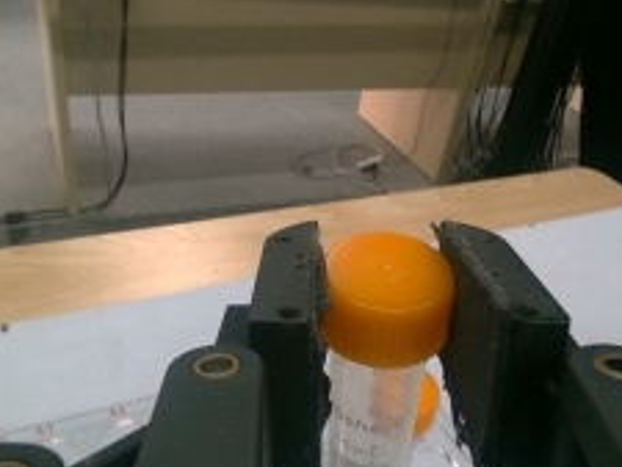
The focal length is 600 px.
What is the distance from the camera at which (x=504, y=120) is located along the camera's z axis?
157.2cm

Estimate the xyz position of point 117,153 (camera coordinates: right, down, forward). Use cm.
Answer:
(-60.1, -24.8, 188.6)

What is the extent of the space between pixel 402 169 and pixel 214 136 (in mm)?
665

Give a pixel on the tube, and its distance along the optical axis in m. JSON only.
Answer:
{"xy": [391, 297], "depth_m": 0.099}

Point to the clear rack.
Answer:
(95, 421)

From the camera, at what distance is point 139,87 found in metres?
1.453

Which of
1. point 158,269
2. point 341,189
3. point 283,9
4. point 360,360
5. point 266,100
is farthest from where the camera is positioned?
point 266,100

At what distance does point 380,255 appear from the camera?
0.113m

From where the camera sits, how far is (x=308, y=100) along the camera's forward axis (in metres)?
2.517

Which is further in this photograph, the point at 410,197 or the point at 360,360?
the point at 410,197

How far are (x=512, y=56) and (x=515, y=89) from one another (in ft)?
1.053

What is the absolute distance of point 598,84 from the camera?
1.408 m

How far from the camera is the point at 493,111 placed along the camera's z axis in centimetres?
182.0

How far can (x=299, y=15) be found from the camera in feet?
4.950

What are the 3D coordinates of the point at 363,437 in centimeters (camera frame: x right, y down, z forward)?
(1.0, 3.8, 10.8)

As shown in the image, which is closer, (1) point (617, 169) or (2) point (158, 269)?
(2) point (158, 269)

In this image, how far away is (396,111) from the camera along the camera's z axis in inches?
86.09

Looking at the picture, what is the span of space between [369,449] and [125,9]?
1411 mm

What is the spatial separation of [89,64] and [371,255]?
143.1cm
